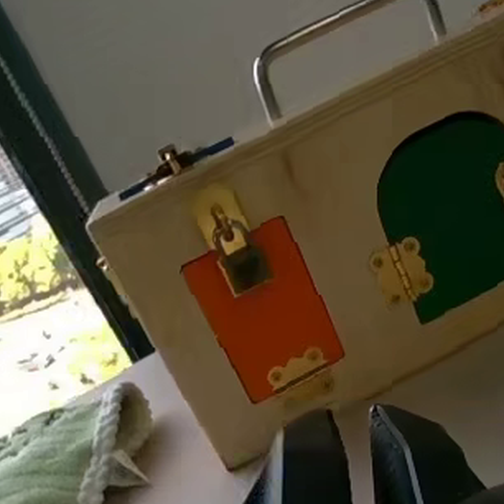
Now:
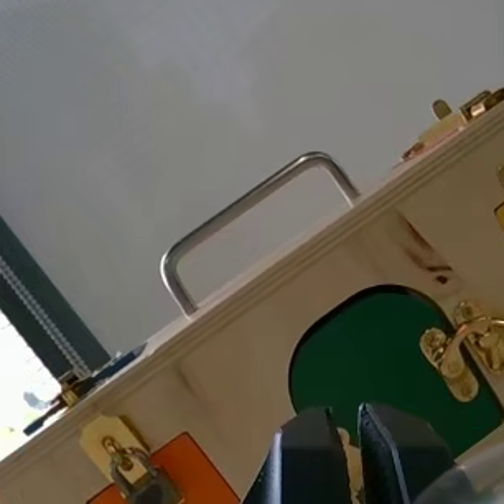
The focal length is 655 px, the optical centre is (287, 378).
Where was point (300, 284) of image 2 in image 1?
[409, 91]
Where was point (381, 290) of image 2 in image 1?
[472, 116]
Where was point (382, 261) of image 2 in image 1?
[479, 88]
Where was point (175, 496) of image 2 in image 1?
[265, 273]
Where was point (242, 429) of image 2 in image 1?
[335, 221]
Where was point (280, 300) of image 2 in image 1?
[390, 103]
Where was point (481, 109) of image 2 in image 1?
out of view
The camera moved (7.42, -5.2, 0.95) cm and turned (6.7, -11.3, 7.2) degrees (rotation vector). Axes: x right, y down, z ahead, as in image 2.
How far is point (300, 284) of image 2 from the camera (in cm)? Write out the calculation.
In image 1: (409, 91)
Lens distortion: small
With the camera's turn undone = (409, 91) rotated by (-6.7, 11.3, -7.2) degrees = (507, 145)
Disparity in x = 507 - 300 = 207 px
Pixels from centre = 507 - 287 = 220 px
Depth = (focal length * move right - pixels from centre * move ahead) / disparity = (655 * 7.42 - 220 * 0.95) / 207 = (4860.1 - 209) / 207 = 4651.1 / 207 = 22.5 cm
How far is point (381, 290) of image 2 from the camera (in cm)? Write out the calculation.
In image 1: (472, 116)
Lens distortion: small
With the camera's turn undone = (472, 116) rotated by (-6.7, 11.3, -7.2) degrees = (578, 156)
Disparity in x = 578 - 381 = 197 px
Pixels from centre = 578 - 287 = 291 px
Depth = (focal length * move right - pixels from centre * move ahead) / disparity = (655 * 7.42 - 291 * 0.95) / 197 = (4860.1 - 276.45) / 197 = 4583.65 / 197 = 23.3 cm
